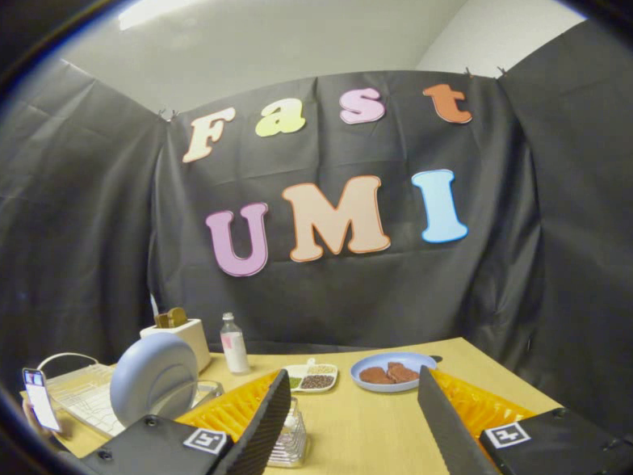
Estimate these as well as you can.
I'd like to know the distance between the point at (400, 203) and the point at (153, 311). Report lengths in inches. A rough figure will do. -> About 45in
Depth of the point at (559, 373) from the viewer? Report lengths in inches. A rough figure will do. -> About 19in
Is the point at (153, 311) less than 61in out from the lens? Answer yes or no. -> Yes
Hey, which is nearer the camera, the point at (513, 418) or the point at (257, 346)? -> The point at (513, 418)
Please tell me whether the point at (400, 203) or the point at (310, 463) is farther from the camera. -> The point at (400, 203)
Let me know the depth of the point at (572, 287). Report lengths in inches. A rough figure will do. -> About 20in
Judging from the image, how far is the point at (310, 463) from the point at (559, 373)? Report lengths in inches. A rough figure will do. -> About 34in
